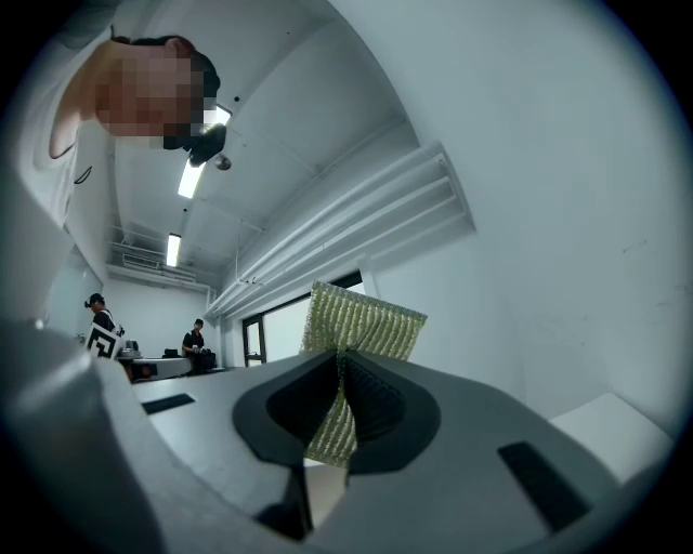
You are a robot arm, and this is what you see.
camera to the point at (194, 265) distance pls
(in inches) 130.4
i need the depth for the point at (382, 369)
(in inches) 3.1
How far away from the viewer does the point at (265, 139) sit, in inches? 60.1
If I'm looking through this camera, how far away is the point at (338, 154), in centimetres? 190.4
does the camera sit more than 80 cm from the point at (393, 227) yes
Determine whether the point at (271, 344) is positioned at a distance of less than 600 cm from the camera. yes
